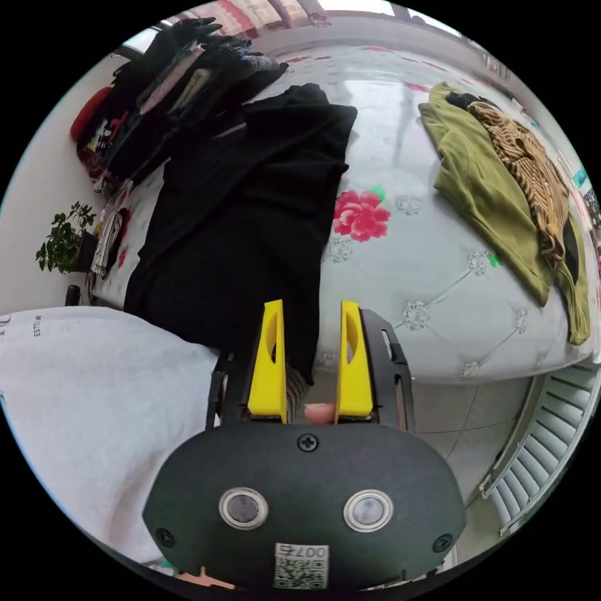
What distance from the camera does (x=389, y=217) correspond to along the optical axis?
0.193m

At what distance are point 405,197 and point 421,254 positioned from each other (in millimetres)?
85

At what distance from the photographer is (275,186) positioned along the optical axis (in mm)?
231

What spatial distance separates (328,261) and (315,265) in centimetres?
1.9

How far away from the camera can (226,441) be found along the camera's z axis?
4.3 centimetres

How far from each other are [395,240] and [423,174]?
5.16 inches

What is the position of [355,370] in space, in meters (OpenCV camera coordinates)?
(0.023, 0.027, 0.071)

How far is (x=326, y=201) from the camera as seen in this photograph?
214mm

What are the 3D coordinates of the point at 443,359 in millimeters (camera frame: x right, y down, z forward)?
(170, 63, 164)

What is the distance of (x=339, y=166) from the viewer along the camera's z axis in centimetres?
20.4

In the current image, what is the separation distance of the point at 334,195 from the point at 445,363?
26.0 centimetres

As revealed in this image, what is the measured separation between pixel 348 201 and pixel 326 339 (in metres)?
0.185

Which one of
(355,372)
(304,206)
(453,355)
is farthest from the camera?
(304,206)

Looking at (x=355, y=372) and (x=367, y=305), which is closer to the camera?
(x=355, y=372)

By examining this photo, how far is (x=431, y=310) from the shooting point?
17.3 cm

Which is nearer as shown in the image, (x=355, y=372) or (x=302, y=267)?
(x=355, y=372)

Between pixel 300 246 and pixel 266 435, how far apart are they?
200 millimetres

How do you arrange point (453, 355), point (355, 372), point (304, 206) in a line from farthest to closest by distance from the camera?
1. point (304, 206)
2. point (453, 355)
3. point (355, 372)

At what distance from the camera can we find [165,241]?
0.310m

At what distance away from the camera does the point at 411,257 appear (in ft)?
0.602

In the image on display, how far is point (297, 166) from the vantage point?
211mm

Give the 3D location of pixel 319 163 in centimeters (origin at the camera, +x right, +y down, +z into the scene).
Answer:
(2.6, -21.1, 20.8)

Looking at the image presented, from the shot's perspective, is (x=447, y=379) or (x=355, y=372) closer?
(x=355, y=372)
